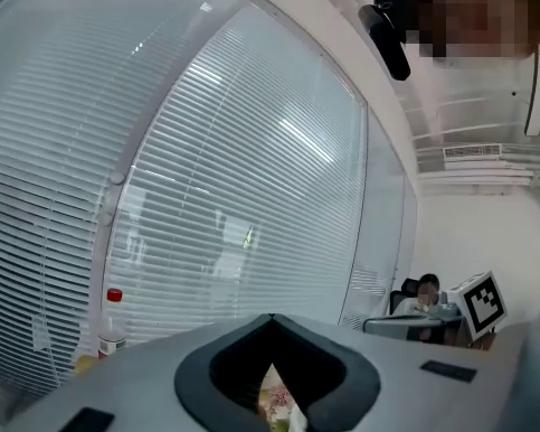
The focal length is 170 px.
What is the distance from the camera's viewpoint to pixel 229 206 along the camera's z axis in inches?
19.50

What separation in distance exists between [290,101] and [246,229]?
0.572m

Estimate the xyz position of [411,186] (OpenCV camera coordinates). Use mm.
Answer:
(1939, -453, 1919)

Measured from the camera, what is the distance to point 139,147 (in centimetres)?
34.2

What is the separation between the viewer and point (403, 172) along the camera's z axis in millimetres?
1634

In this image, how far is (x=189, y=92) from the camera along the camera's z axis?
0.422 meters

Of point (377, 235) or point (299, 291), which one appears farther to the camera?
point (377, 235)

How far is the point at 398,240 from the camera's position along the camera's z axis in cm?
147.3

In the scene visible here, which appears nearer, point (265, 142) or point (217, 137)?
point (217, 137)

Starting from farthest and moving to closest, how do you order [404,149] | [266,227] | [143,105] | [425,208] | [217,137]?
1. [425,208]
2. [404,149]
3. [266,227]
4. [217,137]
5. [143,105]

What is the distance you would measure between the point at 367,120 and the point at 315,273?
1.184 m

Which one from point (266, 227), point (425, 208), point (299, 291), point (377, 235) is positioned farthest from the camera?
point (425, 208)

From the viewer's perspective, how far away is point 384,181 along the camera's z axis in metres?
1.218

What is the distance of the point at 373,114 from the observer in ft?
3.891

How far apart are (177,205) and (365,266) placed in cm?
109.7

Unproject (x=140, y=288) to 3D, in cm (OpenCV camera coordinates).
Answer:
(-32.5, 17.2, 33.6)

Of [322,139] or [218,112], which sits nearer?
[218,112]

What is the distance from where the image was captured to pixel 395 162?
4.769 ft

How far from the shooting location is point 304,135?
2.268 ft

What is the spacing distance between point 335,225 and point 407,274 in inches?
79.66

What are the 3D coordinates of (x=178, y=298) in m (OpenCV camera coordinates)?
(-0.249, 0.217, 0.389)

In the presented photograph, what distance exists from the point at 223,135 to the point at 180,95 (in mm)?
175

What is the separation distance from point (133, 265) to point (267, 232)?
1.322 feet
